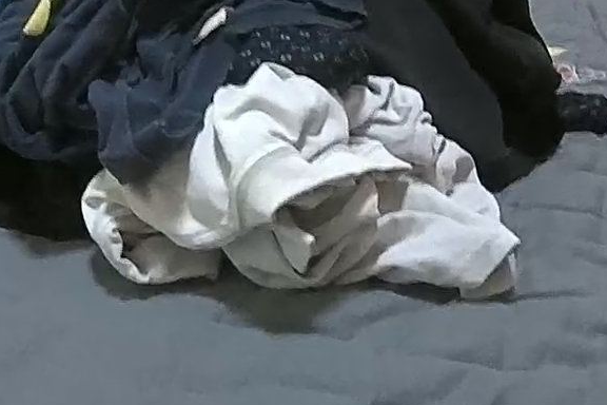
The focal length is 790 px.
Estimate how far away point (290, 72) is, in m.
0.496
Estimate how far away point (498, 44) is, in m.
0.573
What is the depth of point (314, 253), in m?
0.463
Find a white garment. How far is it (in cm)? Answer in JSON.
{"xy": [306, 185], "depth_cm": 43.2}
